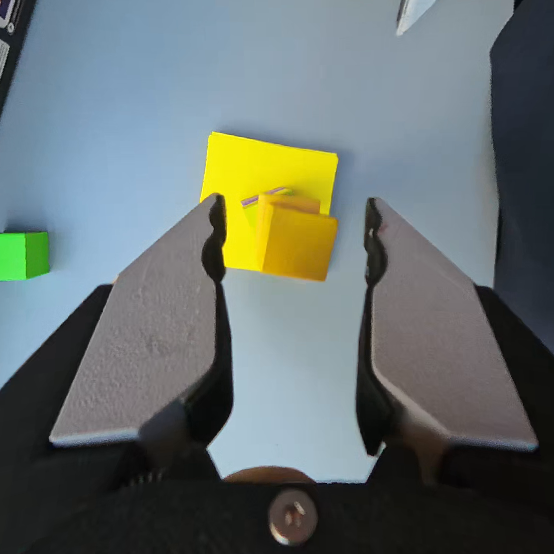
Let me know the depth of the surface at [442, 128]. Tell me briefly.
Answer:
The camera is 249 mm from the surface at [442, 128].
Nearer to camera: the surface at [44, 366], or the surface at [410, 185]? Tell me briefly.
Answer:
It looks like the surface at [44, 366] is nearer.
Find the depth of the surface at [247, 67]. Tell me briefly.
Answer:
Its depth is about 235 mm.
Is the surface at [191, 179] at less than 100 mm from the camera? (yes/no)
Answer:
no
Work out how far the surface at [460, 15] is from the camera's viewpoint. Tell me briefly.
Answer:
About 236 mm from the camera.
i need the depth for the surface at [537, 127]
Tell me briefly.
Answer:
Its depth is about 208 mm.
